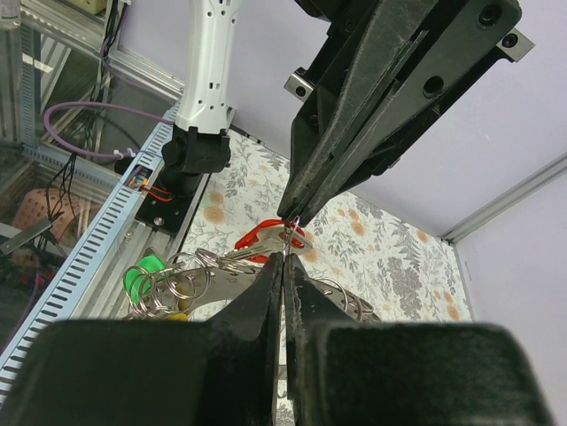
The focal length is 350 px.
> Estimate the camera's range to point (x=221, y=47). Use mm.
approximately 457 mm
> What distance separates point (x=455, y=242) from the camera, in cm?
approximately 102.1 cm
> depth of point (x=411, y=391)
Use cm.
approximately 3.0 cm
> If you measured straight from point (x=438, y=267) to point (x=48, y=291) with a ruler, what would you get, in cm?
approximately 83.0 cm
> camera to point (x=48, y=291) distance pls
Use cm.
approximately 42.2 cm
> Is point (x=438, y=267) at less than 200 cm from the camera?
yes
